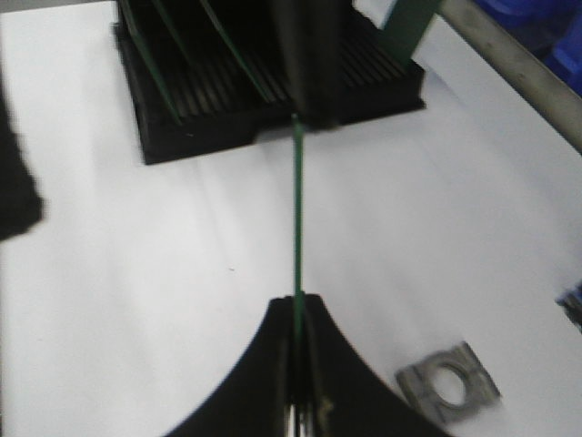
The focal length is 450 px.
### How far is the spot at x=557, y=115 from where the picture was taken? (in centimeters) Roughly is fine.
Around 44 cm.

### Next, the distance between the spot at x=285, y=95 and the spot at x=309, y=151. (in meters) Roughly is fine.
About 0.05 m, straight-line.

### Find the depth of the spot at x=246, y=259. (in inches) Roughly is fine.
13 in or so.

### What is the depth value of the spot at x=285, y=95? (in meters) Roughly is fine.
Maybe 0.38 m.

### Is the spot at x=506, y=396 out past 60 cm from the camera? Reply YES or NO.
NO

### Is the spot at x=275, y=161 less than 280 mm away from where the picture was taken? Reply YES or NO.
NO

